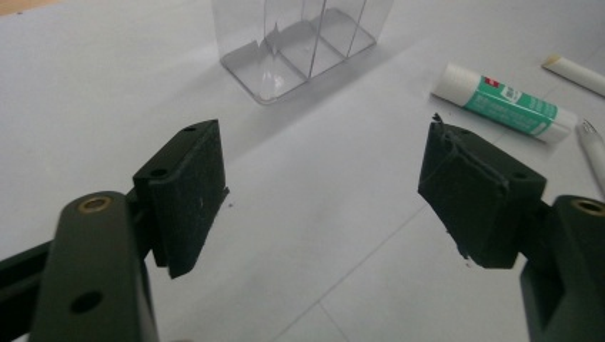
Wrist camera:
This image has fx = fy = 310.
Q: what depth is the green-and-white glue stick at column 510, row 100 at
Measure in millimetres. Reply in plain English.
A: The distance between the lens and the green-and-white glue stick at column 510, row 100 is 219 millimetres.
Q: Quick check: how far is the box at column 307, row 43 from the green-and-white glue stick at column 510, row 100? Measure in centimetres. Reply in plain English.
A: Measured point to point, the box at column 307, row 43 and the green-and-white glue stick at column 510, row 100 are 14.9 centimetres apart.
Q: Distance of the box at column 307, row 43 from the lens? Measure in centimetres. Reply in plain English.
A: The range from the camera to the box at column 307, row 43 is 20.5 centimetres.
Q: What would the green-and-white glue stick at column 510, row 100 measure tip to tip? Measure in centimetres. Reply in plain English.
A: Physically, the green-and-white glue stick at column 510, row 100 is about 9.7 centimetres in length.
